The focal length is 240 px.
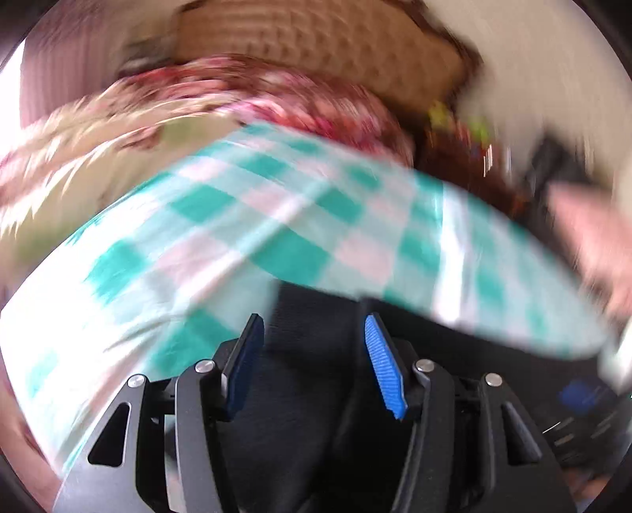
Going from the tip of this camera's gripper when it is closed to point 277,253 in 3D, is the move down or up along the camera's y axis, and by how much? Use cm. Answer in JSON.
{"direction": "up", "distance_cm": 4.1}

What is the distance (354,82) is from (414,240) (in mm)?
1200

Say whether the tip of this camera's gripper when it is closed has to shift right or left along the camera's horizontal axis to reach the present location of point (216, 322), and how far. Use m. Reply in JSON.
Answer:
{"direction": "left", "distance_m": 0.067}

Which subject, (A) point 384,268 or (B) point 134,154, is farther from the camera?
(B) point 134,154

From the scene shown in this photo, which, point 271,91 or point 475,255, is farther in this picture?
point 271,91

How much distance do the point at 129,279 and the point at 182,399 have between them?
14.7 centimetres

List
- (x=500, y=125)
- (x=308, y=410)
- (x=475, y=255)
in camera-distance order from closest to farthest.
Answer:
(x=308, y=410) → (x=475, y=255) → (x=500, y=125)

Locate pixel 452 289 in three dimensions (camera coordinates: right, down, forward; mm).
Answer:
(159, 35, 249)

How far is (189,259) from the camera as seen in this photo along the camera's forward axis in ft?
0.588

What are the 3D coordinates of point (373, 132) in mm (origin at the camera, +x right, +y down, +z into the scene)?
(212, -466, 783)

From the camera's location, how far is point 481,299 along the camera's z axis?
246mm

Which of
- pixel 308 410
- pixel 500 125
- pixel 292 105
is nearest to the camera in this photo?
pixel 308 410

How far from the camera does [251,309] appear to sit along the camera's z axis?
0.550 ft

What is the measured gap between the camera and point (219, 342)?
14.5cm

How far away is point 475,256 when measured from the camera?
0.303m

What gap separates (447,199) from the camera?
0.419 m

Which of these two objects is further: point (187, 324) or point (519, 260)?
point (519, 260)

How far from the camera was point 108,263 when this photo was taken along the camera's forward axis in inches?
6.05

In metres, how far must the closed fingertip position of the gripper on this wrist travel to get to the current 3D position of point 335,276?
0.090

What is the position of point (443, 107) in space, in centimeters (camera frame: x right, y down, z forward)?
(66.8, -79.4, 94.7)

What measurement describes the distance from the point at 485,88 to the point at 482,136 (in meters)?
0.303

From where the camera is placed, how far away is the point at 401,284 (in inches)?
9.29

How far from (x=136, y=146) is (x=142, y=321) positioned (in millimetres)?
327

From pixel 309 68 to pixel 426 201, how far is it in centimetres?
121.8

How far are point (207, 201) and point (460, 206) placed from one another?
1.444 ft

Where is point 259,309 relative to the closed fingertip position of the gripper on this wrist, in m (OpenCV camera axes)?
(-0.040, 0.001, 0.040)

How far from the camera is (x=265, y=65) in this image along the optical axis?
3.161 ft
